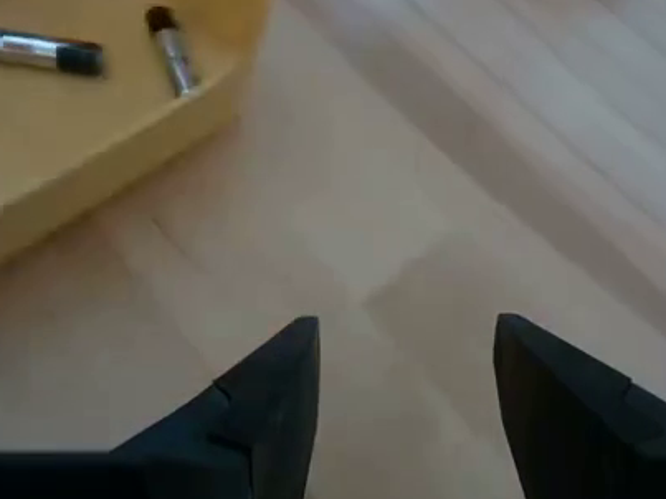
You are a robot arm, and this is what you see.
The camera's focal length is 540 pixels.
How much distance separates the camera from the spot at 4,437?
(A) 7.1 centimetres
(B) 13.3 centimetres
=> (B) 13.3 centimetres
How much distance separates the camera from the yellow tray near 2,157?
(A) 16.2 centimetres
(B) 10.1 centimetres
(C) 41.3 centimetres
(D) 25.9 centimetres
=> (A) 16.2 centimetres
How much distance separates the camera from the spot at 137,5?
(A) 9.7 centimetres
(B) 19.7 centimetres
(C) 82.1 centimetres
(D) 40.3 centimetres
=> (B) 19.7 centimetres
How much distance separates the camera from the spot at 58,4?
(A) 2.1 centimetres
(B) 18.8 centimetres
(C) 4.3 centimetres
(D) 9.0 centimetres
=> (B) 18.8 centimetres
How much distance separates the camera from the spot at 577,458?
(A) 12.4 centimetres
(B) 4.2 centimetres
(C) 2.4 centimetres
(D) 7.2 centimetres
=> (D) 7.2 centimetres
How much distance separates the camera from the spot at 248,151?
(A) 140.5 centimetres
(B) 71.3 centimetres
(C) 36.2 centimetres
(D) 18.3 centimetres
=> (D) 18.3 centimetres
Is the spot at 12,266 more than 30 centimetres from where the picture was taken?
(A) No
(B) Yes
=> (A) No
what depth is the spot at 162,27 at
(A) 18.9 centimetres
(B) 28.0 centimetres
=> (A) 18.9 centimetres
